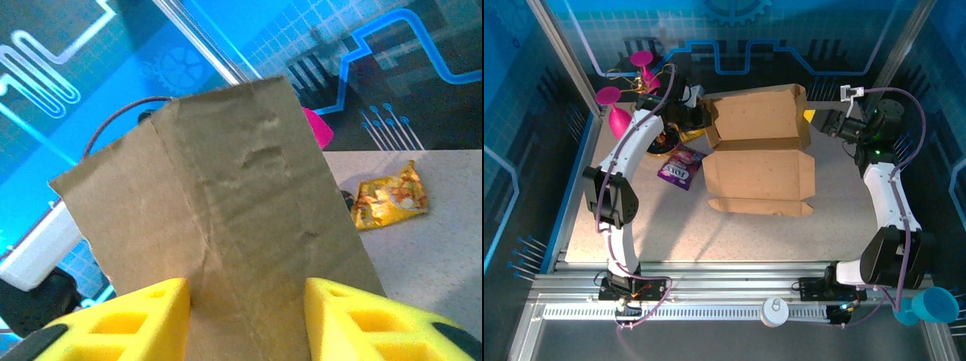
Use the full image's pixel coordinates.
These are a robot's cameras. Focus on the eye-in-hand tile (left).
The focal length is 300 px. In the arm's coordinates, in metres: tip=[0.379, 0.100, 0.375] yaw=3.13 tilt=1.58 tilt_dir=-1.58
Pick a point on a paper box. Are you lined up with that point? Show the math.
Paper box: pixel (241, 210)
Going straight down, the gripper lands at: (246, 292)
Error right in the image ≈ 0.015 m
Error up in the image ≈ 0.010 m
Image right, in the arm's axes = (cos(yaw), sin(yaw)) = (cos(3.13), sin(3.13)) = (-1.000, 0.012)
Image up, in the arm's axes = (-sin(yaw), cos(yaw)) = (-0.012, -1.000)
Move = error right × image right + error up × image up = 0.015 × (-1.000, 0.012) + 0.010 × (-0.012, -1.000) = (-0.015, -0.010) m
New position = tip + move = (0.379, 0.100) + (-0.015, -0.010) = (0.364, 0.090) m
Distance to move = √((-0.015)² + (-0.010)²) = 0.018 m
Lined up (within 0.02 m)? 0.018 < 0.02, so yes
